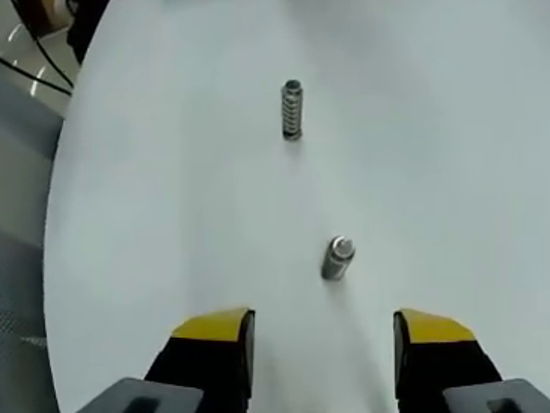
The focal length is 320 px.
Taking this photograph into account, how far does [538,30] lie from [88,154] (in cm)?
70.9

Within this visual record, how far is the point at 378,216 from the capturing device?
23.1 centimetres

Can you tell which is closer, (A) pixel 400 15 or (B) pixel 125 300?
(B) pixel 125 300

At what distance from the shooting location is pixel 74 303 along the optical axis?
0.209 metres

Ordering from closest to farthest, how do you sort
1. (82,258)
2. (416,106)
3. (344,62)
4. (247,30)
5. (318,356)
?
(318,356) → (82,258) → (416,106) → (344,62) → (247,30)

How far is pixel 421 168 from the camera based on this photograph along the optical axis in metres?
0.247

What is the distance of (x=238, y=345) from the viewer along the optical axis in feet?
0.292

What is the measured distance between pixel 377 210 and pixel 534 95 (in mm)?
288

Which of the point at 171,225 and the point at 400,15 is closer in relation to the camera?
the point at 171,225

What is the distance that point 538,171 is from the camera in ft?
0.787

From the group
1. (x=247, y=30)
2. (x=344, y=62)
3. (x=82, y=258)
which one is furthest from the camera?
(x=247, y=30)

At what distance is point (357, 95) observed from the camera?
0.284 m

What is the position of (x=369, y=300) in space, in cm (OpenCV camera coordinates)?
(6.3, 6.5, 20.5)

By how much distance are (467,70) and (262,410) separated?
1.300 ft

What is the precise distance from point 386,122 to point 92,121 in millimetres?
293

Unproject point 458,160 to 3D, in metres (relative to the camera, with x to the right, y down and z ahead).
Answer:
(0.163, -0.039, 0.249)

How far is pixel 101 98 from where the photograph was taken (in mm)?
298

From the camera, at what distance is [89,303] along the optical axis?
0.209m

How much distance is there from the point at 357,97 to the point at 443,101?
0.305ft

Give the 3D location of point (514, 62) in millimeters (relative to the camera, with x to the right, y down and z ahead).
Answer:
(325, -193, 313)

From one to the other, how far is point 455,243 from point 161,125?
0.272m

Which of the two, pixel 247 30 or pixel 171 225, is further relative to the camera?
pixel 247 30

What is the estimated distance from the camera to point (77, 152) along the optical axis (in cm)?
26.9
